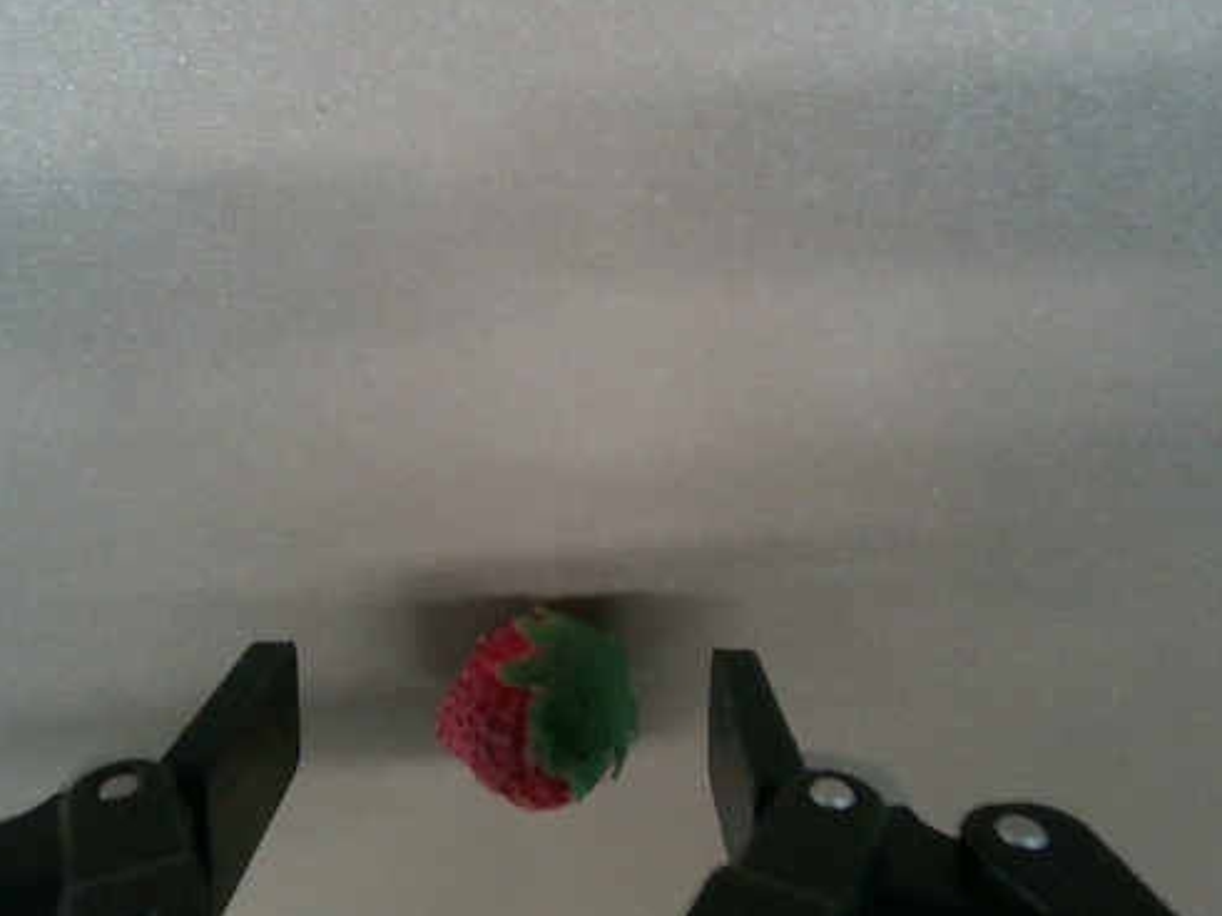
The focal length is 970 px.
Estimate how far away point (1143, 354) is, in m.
0.16
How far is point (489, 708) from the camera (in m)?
0.15
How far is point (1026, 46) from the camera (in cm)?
14.9
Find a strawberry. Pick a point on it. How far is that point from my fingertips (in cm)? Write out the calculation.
Where the fingertips would meet: pixel (502, 724), depth ≈ 16.4 cm
Strawberry: pixel (541, 708), depth ≈ 15.3 cm
Ahead = object depth − fingertip depth = 15.3 − 16.4 = -1.1 cm
Right of the fingertips ≈ 0.7 cm
Down from the fingertips ≈ -0.7 cm
Distance = √(ahead² + right² + down²) = √((-1.1)² + 0.7² + (-0.7)²) = 1.5 cm
